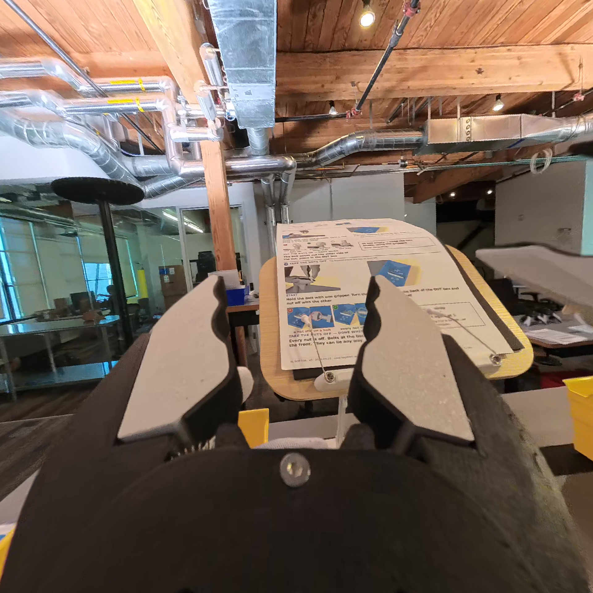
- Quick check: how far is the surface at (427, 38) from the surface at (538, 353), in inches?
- 133.4in
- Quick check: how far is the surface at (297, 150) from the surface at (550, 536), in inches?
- 169.5in
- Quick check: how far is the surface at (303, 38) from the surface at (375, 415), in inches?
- 129.1in
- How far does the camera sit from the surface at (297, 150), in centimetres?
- Looks like 372.7cm.
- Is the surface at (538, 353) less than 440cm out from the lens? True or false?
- true
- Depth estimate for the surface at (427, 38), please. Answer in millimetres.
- It's roughly 2400mm from the lens.
